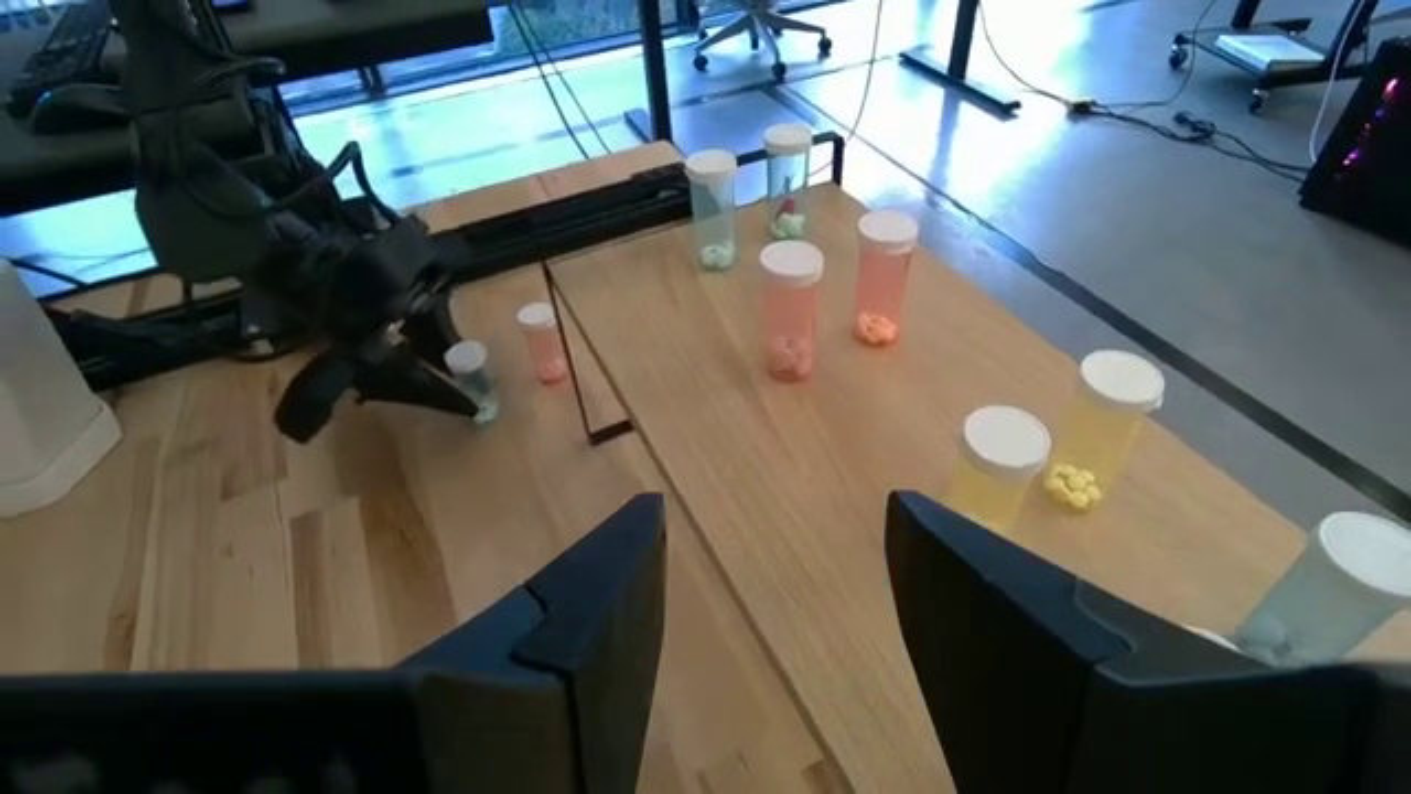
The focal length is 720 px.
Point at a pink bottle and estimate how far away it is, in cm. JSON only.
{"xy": [790, 261], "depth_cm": 30.0}
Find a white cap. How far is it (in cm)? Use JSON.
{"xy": [1006, 444], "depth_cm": 22.0}
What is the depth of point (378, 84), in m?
3.361
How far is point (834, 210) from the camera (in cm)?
44.8
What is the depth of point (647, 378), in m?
0.343
